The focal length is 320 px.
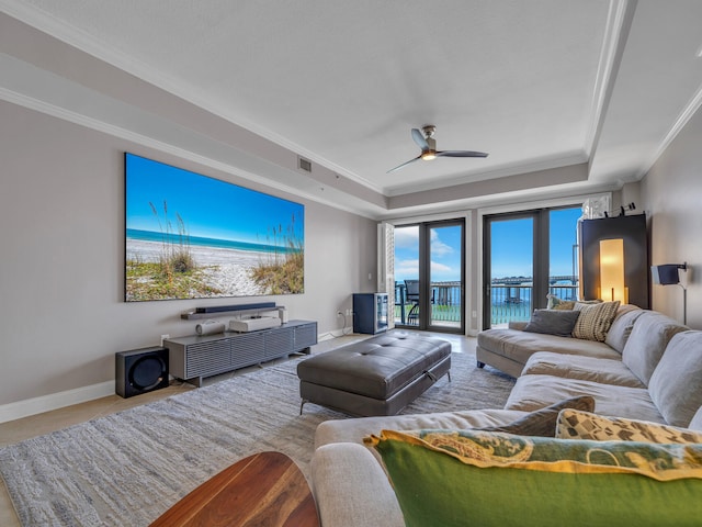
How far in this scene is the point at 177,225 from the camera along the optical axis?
333 centimetres

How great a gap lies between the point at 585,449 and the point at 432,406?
2311mm

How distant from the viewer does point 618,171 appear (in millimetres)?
3922

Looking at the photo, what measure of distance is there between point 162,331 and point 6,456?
4.73 ft

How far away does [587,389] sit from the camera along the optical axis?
1.78 metres

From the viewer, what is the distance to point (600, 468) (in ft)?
1.29

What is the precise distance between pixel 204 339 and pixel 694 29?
13.7ft

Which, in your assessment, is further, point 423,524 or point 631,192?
point 631,192

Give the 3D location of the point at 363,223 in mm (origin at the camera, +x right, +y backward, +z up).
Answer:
(258, -6441, 817)

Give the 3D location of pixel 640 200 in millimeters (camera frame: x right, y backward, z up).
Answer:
(3721, -4062, 812)

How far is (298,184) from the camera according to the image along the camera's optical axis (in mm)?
4461

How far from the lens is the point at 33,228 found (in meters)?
2.48

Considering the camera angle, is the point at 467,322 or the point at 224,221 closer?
the point at 224,221

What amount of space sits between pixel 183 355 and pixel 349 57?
2910mm

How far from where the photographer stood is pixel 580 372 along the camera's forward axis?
2061 mm

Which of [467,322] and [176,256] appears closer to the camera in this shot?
[176,256]

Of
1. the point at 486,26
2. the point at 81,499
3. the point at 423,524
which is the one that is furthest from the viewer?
the point at 486,26

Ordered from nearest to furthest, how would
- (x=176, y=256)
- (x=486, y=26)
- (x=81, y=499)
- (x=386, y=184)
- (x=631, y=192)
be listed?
(x=81, y=499) → (x=486, y=26) → (x=176, y=256) → (x=631, y=192) → (x=386, y=184)

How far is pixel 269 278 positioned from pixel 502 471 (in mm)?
4172

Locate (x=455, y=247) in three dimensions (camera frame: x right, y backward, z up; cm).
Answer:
(202, -607, 31)

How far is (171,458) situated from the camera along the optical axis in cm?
187

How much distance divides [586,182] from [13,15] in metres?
5.83

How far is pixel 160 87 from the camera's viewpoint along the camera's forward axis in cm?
260
